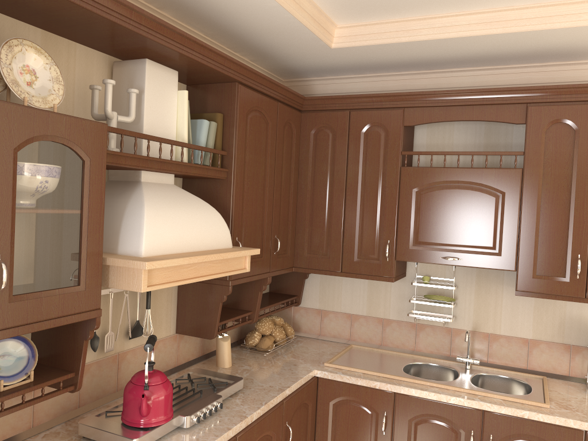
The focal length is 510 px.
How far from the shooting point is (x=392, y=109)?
9.09 feet

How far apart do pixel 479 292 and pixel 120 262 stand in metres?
2.04

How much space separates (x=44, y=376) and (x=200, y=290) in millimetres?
906

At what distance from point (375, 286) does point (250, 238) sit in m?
0.98

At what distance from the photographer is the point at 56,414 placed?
1880mm

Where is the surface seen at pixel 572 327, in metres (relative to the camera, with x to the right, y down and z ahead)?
(1.47, 0.56, 2.68)

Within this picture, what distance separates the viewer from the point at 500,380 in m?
2.70

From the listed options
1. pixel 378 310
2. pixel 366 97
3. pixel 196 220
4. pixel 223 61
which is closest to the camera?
pixel 196 220

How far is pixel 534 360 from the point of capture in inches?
108

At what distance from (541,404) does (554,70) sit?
1689mm

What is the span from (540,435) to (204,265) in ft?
5.32

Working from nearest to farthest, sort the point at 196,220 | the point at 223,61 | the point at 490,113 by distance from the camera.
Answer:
1. the point at 196,220
2. the point at 223,61
3. the point at 490,113

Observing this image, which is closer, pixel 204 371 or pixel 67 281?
pixel 67 281

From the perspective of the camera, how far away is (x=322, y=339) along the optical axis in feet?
10.6

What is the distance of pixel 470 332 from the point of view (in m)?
2.74

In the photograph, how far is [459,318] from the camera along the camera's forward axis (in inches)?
115

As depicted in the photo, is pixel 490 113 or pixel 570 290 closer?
pixel 570 290

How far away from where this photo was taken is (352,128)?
286 centimetres

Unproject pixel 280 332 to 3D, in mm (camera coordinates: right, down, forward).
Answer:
(-79, 652, 2971)

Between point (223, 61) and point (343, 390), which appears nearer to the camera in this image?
point (223, 61)

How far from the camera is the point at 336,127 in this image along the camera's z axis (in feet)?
9.53

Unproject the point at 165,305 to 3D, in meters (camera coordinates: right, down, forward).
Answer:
(-0.61, 0.40, 2.43)

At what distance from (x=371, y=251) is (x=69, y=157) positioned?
1.75 m
